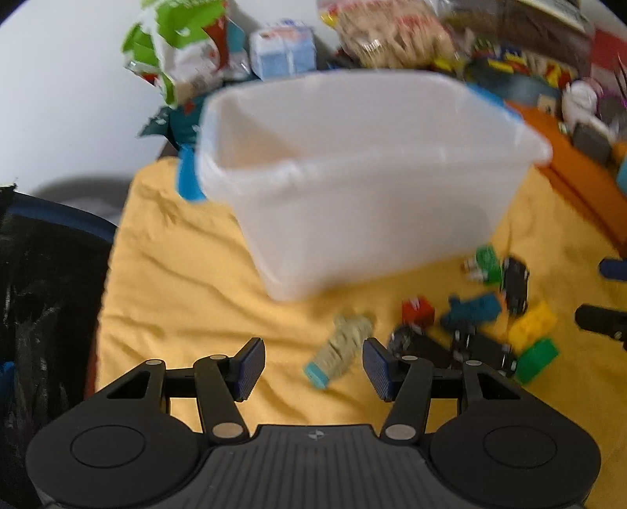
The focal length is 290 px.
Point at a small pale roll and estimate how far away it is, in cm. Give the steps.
Location: (341, 348)
Endpoints: (326, 340), (355, 359)
Size in pixels = √((355 − 326)² + (359 − 340)²) = 35 px
Real size ≈ 2.6 cm
Depth = focal length × real size / size in pixels = 290 × 2.6 / 35 = 21.5 cm
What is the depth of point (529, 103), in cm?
39.1
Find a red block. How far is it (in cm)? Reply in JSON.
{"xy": [417, 309], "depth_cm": 21.9}
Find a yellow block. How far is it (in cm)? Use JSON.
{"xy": [535, 322], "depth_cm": 20.0}
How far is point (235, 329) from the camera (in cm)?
23.6
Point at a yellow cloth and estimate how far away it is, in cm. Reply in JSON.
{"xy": [188, 282], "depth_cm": 26.4}
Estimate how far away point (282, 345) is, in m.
0.224
